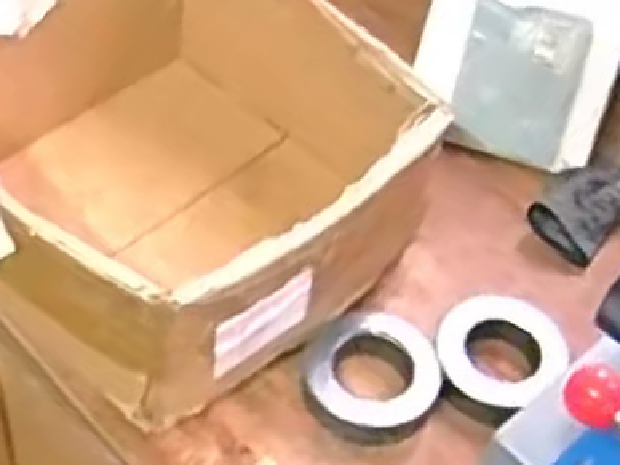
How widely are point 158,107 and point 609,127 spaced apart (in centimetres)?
42.2

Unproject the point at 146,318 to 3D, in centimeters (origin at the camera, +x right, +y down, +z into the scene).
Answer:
(-11.3, 6.0, 85.4)

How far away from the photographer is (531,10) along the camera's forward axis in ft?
3.643

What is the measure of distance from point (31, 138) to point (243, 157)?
19.2cm

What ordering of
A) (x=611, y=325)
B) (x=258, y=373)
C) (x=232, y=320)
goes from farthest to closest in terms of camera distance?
(x=258, y=373) → (x=232, y=320) → (x=611, y=325)

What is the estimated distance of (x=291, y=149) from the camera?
3.737ft

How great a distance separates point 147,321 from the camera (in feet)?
2.813

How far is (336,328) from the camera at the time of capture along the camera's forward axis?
3.308 feet

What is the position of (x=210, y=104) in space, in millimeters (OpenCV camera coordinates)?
(-94, -120, 1167)

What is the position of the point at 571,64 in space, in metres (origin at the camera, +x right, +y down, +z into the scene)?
(0.234, -0.151, 1.132)

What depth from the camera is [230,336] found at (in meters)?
0.898

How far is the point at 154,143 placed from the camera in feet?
3.687

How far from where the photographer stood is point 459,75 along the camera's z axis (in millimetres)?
1143

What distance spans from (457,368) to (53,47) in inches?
17.04

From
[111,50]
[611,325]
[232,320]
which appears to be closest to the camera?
[611,325]

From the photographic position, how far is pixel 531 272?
1.098 meters

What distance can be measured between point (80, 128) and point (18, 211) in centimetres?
28.1

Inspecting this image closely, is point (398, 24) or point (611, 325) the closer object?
point (611, 325)

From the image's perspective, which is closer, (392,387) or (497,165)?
(392,387)

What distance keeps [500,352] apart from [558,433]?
0.849ft

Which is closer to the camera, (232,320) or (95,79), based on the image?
(232,320)

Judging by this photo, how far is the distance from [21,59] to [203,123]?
0.619 ft

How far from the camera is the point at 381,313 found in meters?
1.016
